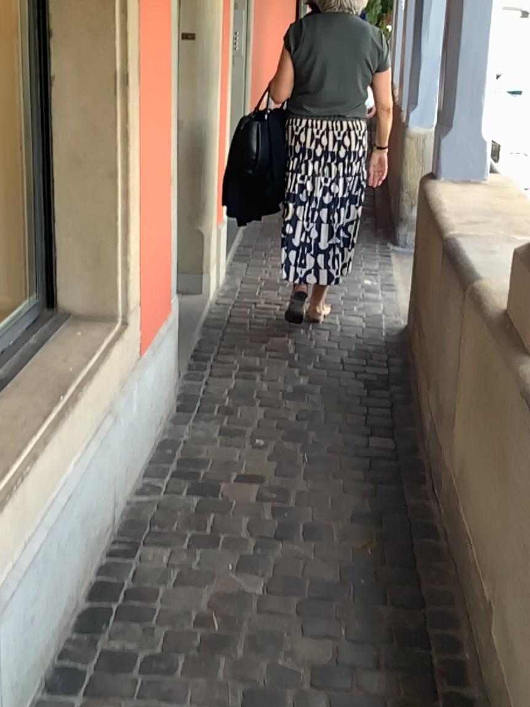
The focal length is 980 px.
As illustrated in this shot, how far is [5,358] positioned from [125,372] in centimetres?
47

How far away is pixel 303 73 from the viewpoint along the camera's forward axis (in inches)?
163

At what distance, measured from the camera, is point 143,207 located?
301 centimetres

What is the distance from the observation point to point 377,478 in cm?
314

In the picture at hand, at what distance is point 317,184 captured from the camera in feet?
14.0

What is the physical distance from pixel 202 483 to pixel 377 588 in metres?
0.72

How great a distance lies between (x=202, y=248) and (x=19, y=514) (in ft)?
7.38

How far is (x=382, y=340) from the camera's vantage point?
442 centimetres

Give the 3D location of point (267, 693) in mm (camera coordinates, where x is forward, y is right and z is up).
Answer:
(2164, 5, -729)

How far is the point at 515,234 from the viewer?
10.2 feet

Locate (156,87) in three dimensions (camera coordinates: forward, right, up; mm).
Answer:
(2999, -336, 825)

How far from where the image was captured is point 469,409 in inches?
103

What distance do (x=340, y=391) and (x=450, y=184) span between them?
927mm

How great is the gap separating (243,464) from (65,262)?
898mm

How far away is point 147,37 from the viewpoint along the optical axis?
2.89 metres

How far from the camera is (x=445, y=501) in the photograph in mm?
2959

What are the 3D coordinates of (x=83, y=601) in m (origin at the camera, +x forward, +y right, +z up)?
(2.45, -0.44, -0.60)
